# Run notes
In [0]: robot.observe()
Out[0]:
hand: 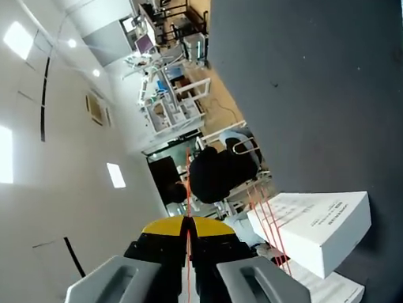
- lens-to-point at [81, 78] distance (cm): 295
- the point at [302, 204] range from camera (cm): 25
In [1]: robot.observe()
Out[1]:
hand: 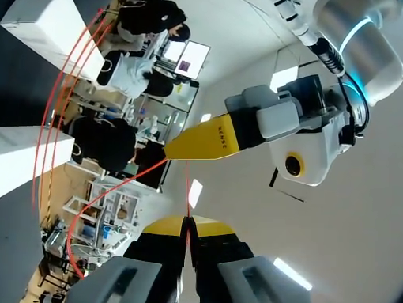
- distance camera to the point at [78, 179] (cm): 274
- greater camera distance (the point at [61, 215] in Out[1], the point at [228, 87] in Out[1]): point at [228, 87] in Out[1]
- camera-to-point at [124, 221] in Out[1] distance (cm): 424
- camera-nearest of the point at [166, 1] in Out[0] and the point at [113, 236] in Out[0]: point at [166, 1] in Out[0]
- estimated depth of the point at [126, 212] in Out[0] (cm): 321
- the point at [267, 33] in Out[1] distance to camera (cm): 220
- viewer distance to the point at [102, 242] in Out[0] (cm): 195
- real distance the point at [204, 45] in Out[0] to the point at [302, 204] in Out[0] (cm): 242
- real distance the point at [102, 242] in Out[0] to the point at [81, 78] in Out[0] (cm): 358
